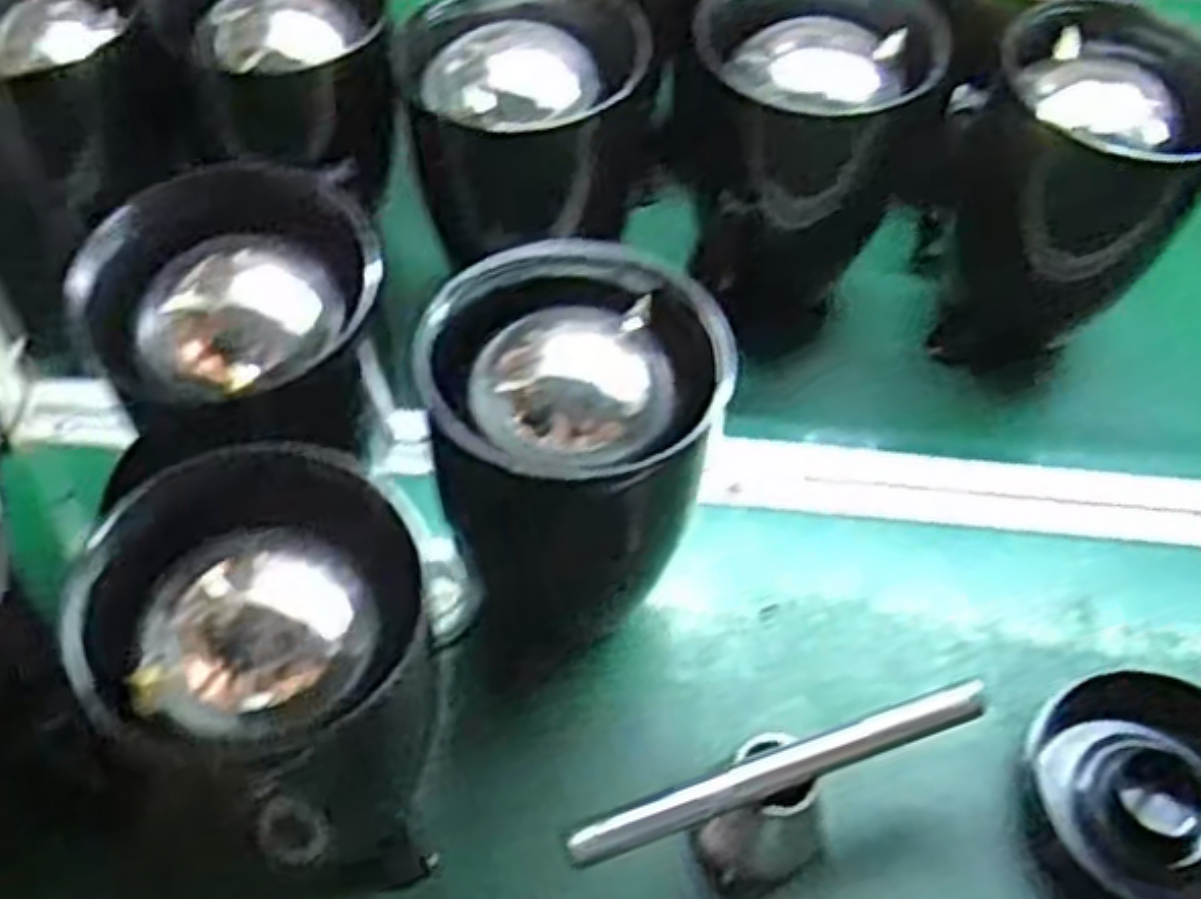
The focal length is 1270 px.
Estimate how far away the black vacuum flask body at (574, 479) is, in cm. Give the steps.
Endpoints: (559, 238), (559, 663)
True size ≈ 20.1 cm
Size in pixels = 663 − 238 = 425 px
Depth = focal length × true size ÷ size in pixels = 1270 × 20.1 ÷ 425 = 60.1 cm
